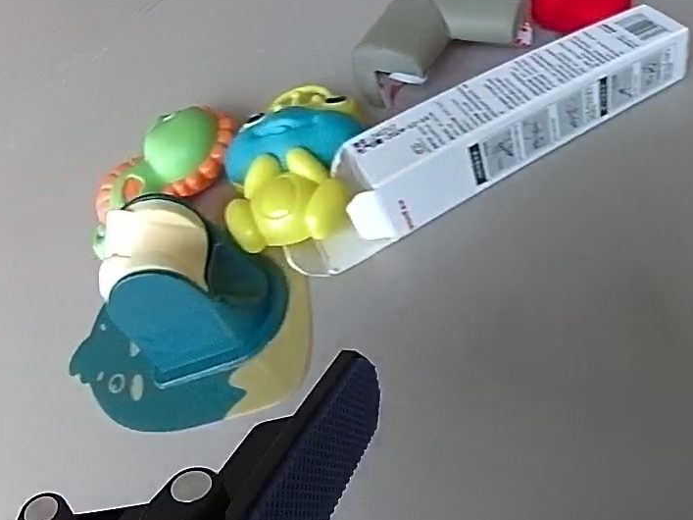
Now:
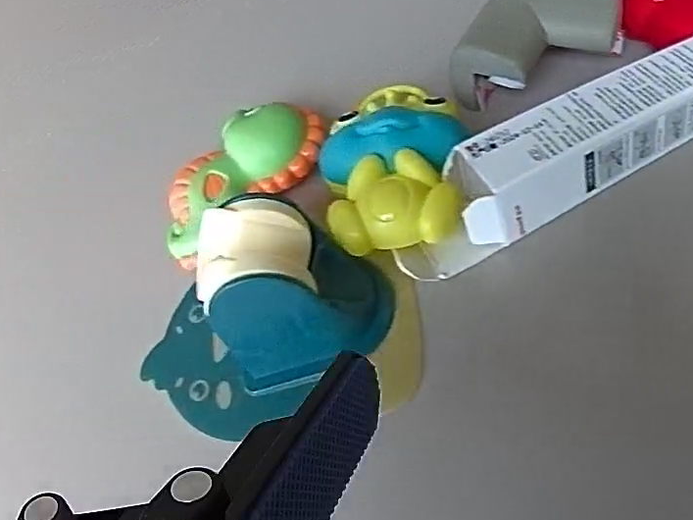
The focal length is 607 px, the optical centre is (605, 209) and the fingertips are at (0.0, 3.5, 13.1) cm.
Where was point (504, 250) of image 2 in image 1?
[394, 245]
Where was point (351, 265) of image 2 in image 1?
[246, 262]
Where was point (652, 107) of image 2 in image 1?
[541, 96]
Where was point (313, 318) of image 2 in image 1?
[207, 313]
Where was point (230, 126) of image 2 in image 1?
[151, 131]
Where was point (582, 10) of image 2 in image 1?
[487, 2]
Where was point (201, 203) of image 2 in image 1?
[116, 206]
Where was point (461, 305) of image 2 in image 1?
[353, 300]
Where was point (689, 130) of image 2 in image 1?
[588, 118]
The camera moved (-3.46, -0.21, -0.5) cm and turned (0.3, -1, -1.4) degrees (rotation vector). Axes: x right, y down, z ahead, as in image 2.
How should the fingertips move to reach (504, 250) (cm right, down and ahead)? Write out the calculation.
Same point in image 1: (394, 245)
Lens distortion: too large to triangulate
Depth by eye ≈ 20.5 cm
Right of the camera = (x - centre x) · depth / focal length = (504 - 605) · 20.5 / 607 = -3.4 cm
Down from the camera = (y - centre y) · depth / focal length = (250 - 209) · 20.5 / 607 = 1.4 cm
From the fingertips = (right, down, depth) - fingertips = (-3.4, 1.4, 20.5) - (0.0, 3.5, 13.1) = (-3.4, -2.1, 7.4) cm
If I closed now, would that point be between the fingertips? no
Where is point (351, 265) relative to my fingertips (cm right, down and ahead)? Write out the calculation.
Same point in image 1: (246, 262)
Lens distortion: too large to triangulate
Depth by eye ≈ 18.2 cm
Right of the camera ≈ -8.2 cm
Down from the camera ≈ 1.8 cm
From the fingertips = (right, down, depth) - fingertips = (-8.2, 1.8, 18.2) - (0.0, 3.5, 13.1) = (-8.2, -1.7, 5.1) cm
If I closed now, would that point be between the fingertips? no
